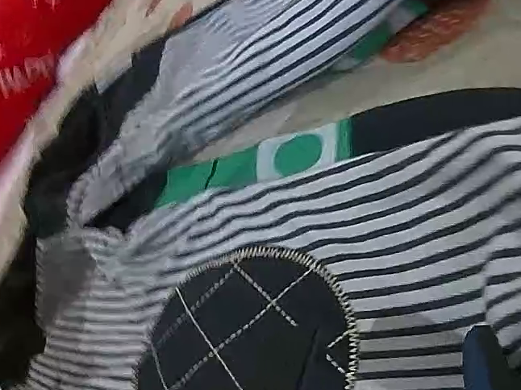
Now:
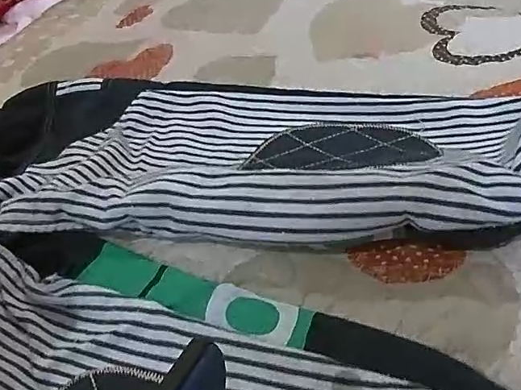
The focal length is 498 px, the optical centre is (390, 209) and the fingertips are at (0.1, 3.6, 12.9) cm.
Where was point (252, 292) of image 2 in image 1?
[294, 133]
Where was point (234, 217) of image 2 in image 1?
[253, 77]
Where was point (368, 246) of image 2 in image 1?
[396, 39]
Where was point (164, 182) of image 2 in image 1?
[190, 87]
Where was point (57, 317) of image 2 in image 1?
[143, 257]
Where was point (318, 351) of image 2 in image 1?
[362, 152]
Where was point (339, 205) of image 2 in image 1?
[335, 8]
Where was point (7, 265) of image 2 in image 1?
[95, 242]
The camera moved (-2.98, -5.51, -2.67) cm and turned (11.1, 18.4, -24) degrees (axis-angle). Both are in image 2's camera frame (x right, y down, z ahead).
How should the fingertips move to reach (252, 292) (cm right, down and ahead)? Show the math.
Match in image 1: (294, 133)
Lens distortion: small
With the camera's turn undone = (294, 133) rotated by (-11.1, -18.4, 24) degrees = (143, 154)
Disparity in y = 154 - 292 = -138 px
Pixels from centre = 154 - 209 = -55 px
Depth = (focal length * move down - pixels from centre * move ahead) / disparity = (498 * (-5.51) - (-55) * (-2.67)) / (-138) = (-2743.98 - 146.85) / (-138) = -2890.83 / (-138) = 20.9 cm
Right of the camera ≈ -6.0 cm
Down from the camera ≈ 3.6 cm
Offset = (right, down, depth) - fingertips = (-6.0, 3.6, 20.9) - (0.1, 3.6, 12.9) = (-6.1, 0.0, 8.0) cm
If I closed now, would that point be between the fingertips? no
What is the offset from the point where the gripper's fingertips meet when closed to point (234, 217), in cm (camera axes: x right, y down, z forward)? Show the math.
Match in image 1: (253, 77)
Lens distortion: small
With the camera's turn undone = (253, 77) rotated by (-11.1, -18.4, 24) degrees = (129, 81)
Disparity in y = 81 - 217 = -136 px
Pixels from centre = 81 - 209 = -128 px
Depth = (focal length * move down - pixels from centre * move ahead) / disparity = (498 * (-5.51) - (-128) * (-2.67)) / (-136) = (-2743.98 - 341.76) / (-136) = -3085.74 / (-136) = 22.7 cm
Right of the camera ≈ -7.4 cm
Down from the camera ≈ 0.4 cm
Offset = (right, down, depth) - fingertips = (-7.4, 0.4, 22.7) - (0.1, 3.6, 12.9) = (-7.5, -3.2, 9.8) cm
If I closed now, would that point be between the fingertips? no
